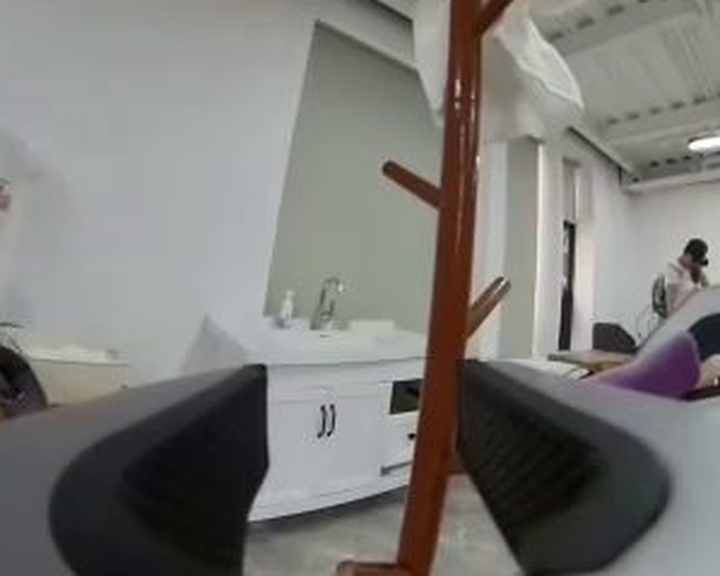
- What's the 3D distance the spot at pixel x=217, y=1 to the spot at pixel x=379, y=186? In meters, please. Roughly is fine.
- I get 1.31 meters.
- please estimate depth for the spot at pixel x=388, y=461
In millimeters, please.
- Depth: 1531 millimeters.
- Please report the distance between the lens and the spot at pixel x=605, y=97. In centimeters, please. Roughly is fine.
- Approximately 270 centimeters.
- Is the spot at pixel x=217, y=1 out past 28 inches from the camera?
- yes
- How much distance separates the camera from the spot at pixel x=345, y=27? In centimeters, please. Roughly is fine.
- Estimated at 173 centimeters.
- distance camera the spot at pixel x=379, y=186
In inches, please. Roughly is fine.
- That's 77 inches.
